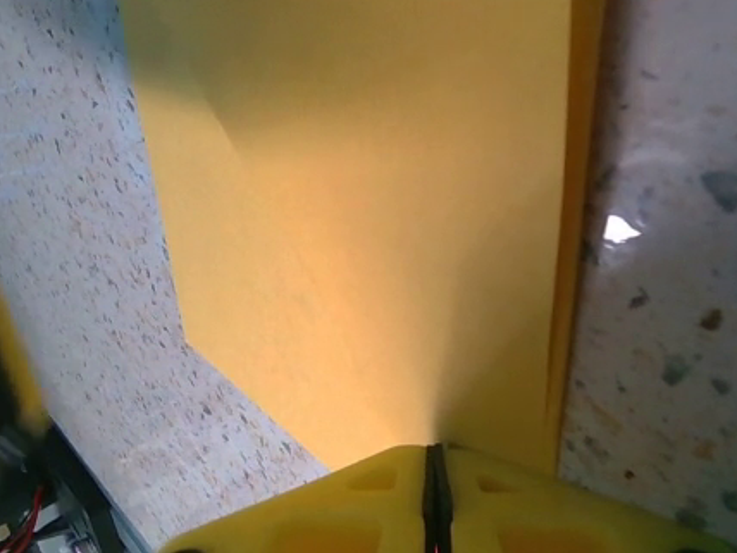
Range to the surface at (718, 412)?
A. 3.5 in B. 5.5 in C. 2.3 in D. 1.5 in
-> C
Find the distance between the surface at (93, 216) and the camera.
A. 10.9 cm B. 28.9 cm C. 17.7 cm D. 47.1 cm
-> C
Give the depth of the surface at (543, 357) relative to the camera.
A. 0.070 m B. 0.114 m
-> A
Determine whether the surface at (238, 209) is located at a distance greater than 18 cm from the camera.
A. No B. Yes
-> A
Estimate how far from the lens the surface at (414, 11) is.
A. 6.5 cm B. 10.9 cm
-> A
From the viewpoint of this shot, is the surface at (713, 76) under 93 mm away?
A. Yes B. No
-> A
